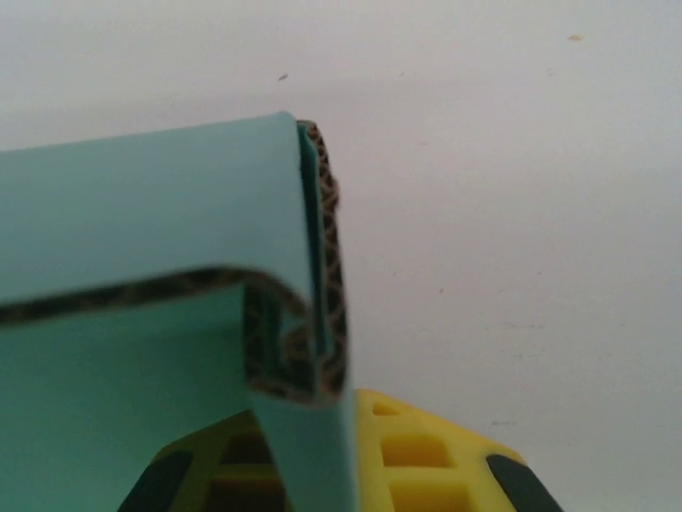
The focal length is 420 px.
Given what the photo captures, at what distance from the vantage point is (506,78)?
17.5 cm

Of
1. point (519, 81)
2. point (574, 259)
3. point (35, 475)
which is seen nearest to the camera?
point (35, 475)

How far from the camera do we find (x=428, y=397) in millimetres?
140

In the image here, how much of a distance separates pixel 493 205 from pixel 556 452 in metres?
0.088

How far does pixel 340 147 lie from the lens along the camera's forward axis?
168 mm

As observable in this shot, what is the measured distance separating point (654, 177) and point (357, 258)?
12.1 cm

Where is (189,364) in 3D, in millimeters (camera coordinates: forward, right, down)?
(133, -49, 35)

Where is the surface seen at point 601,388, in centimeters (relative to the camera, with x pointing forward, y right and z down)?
(14.0, 8.8, 4.5)

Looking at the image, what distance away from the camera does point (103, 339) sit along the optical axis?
13.2 cm

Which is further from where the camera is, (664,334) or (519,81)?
(519,81)

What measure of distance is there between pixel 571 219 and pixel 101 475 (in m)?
0.182

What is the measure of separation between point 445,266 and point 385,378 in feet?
0.151

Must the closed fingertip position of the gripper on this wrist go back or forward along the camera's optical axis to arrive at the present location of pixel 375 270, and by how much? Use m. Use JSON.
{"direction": "forward", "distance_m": 0.060}

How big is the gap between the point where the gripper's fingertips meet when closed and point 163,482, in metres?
0.045

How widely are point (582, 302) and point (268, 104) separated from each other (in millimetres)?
145

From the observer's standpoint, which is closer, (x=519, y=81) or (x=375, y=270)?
(x=375, y=270)

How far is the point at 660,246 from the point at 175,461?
0.173 metres

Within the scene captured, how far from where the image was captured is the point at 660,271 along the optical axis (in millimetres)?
150

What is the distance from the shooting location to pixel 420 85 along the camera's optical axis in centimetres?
17.5

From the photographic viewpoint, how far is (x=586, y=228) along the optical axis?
0.156 meters

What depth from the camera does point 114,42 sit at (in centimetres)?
18.5

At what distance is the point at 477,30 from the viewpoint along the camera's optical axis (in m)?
0.183

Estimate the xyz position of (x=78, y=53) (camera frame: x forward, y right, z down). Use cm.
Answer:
(18.4, -11.9, -9.0)

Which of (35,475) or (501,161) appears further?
(501,161)

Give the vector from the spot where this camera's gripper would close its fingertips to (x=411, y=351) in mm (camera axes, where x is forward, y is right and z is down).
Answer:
(51, 23, -2)

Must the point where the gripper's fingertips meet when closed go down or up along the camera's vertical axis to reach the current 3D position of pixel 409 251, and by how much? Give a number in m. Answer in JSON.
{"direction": "up", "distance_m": 0.037}

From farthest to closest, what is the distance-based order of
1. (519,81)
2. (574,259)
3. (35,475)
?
1. (519,81)
2. (574,259)
3. (35,475)
